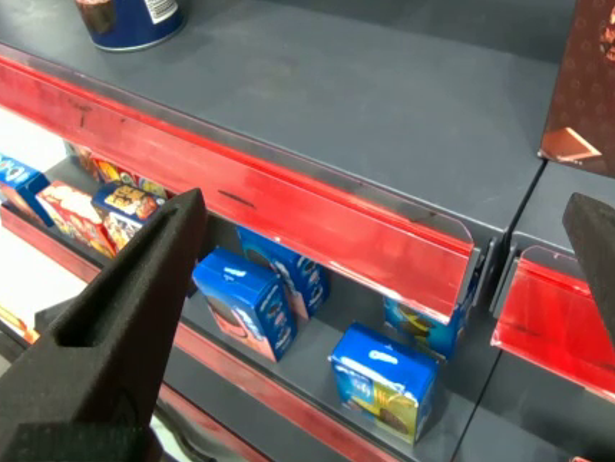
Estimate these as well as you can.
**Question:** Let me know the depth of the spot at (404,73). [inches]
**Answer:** It's roughly 10.6 in from the lens.

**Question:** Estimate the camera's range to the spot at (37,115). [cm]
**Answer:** Roughly 36.2 cm from the viewpoint.

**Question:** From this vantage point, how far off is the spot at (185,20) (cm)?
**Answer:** I'd estimate 35.8 cm.

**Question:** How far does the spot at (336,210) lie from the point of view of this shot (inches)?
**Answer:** Its depth is about 8.7 in.

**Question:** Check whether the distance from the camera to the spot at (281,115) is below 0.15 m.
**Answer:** no

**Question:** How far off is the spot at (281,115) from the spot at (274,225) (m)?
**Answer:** I get 0.062 m.

